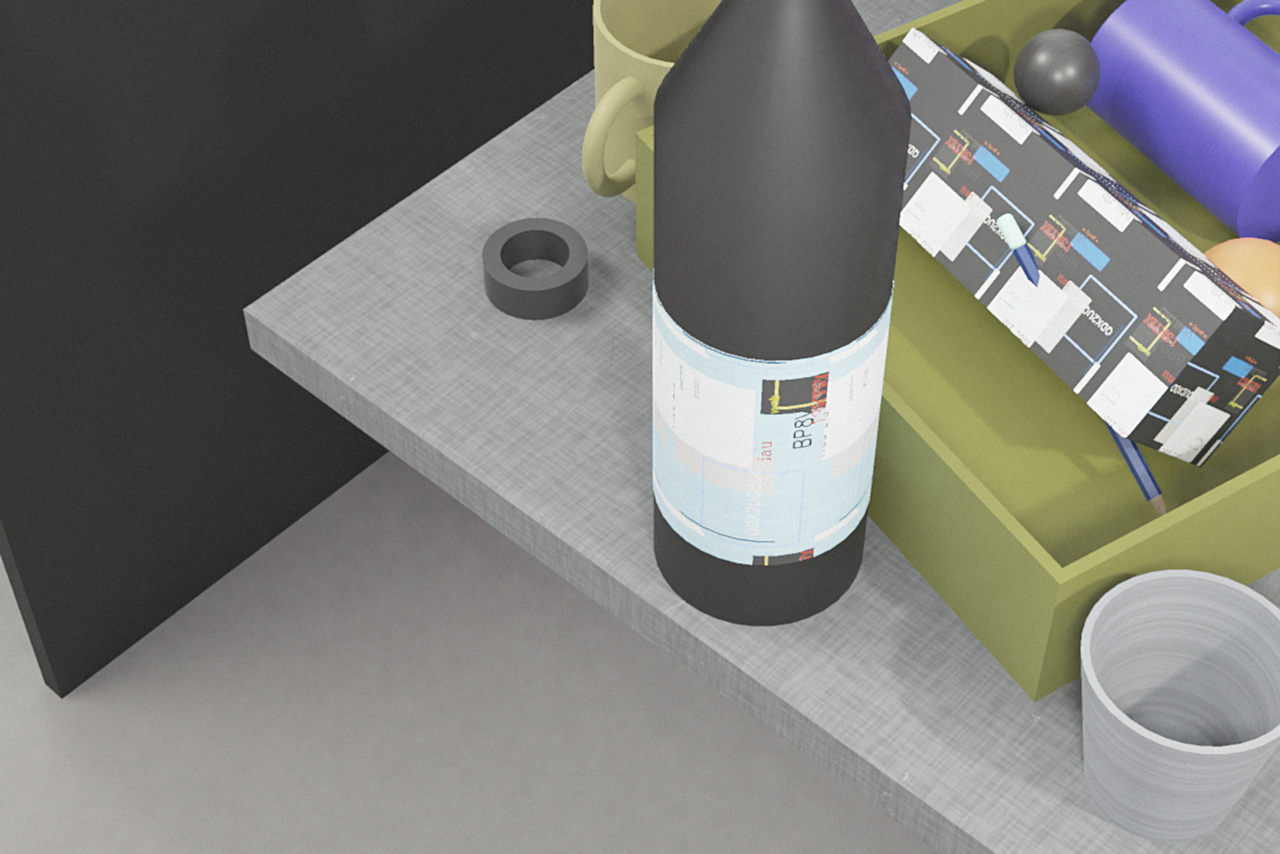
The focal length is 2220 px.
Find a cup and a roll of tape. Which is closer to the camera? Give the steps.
Cup: pixel (1181, 690), depth: about 85.1 cm
Roll of tape: pixel (540, 290), depth: about 100.2 cm
Comparison: 85.1 < 100.2
Closer: cup
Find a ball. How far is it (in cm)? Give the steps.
Pixel: (1057, 72)
Edge pixels: (1014, 72), (1100, 72)
Apparent size = 1100 - 1014 = 86 px
Real size: about 3.9 cm
Distance from the camera = focal length * real size / apparent size = 2220 * 3.9 / 86 = 100.7 cm
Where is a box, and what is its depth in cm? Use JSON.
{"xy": [1092, 257], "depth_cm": 91.6}
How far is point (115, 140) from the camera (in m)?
1.36
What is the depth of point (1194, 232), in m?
1.05
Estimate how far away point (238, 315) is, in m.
1.54
